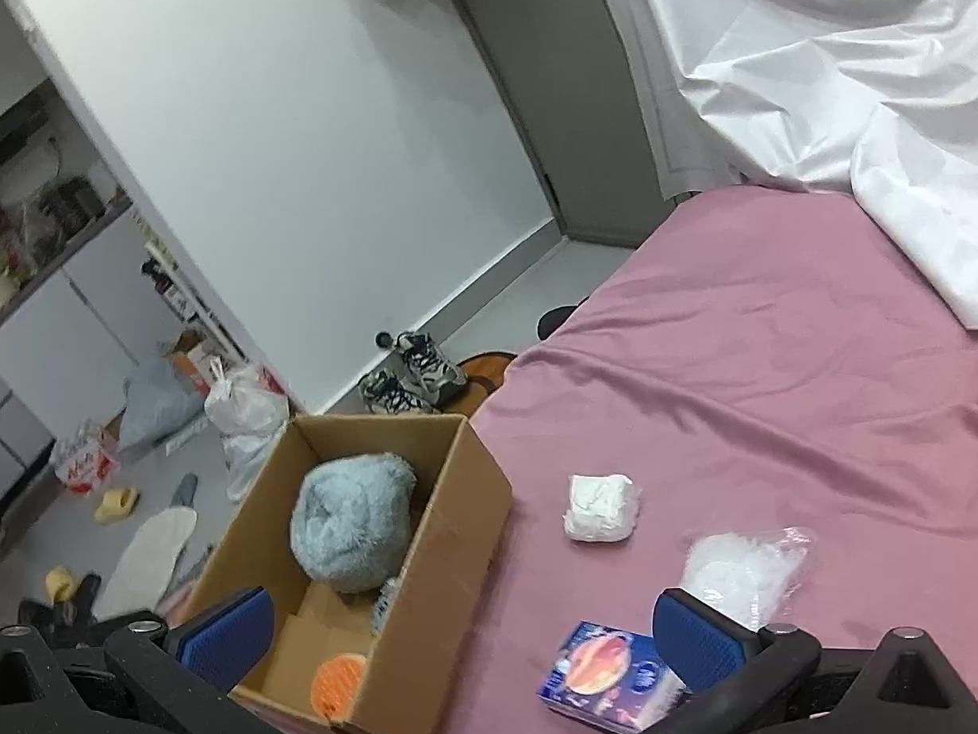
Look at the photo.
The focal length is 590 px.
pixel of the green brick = no green brick visible
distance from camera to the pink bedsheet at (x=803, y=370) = 36 centimeters
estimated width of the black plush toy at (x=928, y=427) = not in view
